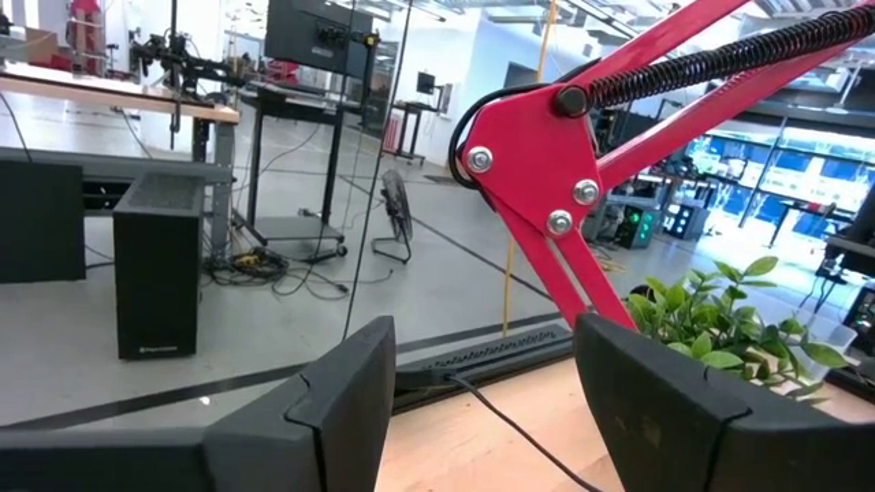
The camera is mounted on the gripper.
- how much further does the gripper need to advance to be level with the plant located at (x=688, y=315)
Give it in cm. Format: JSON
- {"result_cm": 24.8}
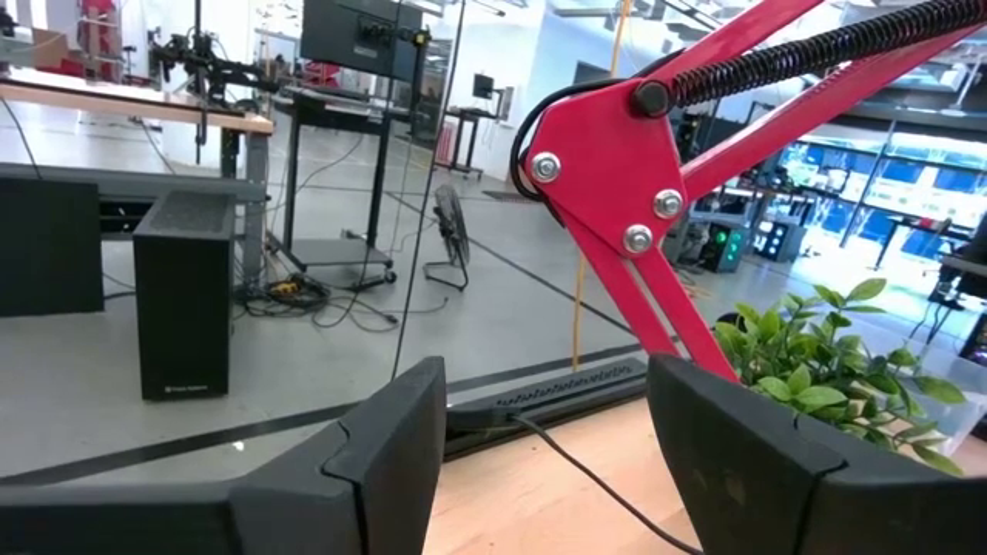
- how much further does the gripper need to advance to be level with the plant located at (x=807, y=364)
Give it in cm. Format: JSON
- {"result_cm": 23.2}
